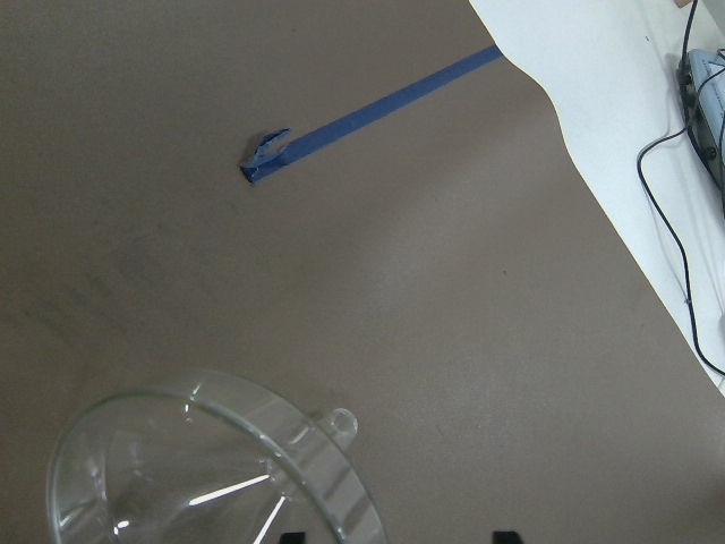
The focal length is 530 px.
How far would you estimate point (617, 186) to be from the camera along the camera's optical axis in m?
0.569

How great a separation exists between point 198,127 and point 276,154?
0.038 m

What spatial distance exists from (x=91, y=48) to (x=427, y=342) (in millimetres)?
208

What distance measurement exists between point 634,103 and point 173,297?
61.8 cm

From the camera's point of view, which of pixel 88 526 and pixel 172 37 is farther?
pixel 172 37

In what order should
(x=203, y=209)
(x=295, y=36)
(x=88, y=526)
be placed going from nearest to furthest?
(x=88, y=526), (x=203, y=209), (x=295, y=36)

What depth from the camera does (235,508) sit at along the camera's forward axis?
0.687 ft

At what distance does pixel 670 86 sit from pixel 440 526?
680 millimetres

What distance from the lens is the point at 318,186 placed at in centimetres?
26.7

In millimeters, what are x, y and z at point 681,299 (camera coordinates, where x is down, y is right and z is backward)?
(27, 346, -571)

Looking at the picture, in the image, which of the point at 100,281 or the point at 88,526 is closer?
the point at 88,526

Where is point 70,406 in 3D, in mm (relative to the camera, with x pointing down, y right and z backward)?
(47, -106, -190)

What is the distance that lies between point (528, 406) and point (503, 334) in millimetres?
42

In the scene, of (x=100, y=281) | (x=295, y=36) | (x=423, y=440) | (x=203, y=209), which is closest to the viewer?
(x=100, y=281)

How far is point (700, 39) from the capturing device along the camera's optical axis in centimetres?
76.5

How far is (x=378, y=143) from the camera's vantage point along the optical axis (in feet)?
0.963

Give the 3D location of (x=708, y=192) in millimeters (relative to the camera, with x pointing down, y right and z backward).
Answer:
(-105, 437, -664)

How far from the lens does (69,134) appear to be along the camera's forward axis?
0.216m

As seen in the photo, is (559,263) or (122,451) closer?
(122,451)

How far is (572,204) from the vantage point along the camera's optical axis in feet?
1.187

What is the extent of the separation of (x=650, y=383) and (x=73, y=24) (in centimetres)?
38.8

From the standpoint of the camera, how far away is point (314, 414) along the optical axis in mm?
233

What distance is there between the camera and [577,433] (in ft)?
1.011
